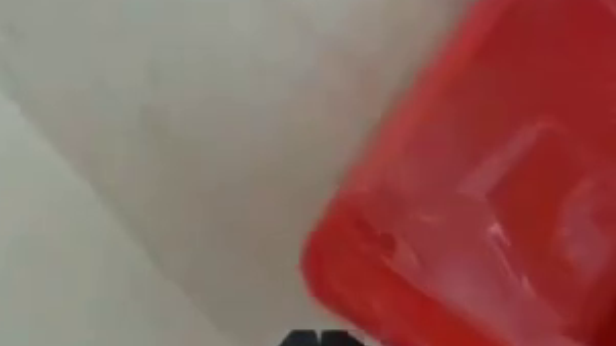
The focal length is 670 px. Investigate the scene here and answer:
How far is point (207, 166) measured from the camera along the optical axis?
0.16 meters

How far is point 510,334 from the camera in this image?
174mm

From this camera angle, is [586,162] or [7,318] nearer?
[7,318]

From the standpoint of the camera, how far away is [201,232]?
16.0 centimetres

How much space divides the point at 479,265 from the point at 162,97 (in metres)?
0.09

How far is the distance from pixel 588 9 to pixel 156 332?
0.441ft

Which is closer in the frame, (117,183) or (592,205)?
(117,183)

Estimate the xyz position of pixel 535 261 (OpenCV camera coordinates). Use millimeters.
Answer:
(58, 23, 175)

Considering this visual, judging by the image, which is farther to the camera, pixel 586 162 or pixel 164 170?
pixel 586 162

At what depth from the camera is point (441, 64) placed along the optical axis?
168mm

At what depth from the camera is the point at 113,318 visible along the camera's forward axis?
0.16m

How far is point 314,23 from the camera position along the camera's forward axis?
0.16 metres

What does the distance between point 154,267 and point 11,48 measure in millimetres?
60

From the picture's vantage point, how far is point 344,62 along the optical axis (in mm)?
166

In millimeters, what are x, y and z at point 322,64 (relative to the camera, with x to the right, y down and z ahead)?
(3, -26, 165)

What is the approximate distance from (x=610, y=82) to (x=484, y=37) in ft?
0.12

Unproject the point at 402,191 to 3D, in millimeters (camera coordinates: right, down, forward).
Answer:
(23, 5, 168)

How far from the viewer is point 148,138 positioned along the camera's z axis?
156 mm

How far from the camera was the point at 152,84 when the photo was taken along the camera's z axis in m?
0.16

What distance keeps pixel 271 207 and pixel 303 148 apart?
1.7 centimetres

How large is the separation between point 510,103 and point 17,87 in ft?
0.39
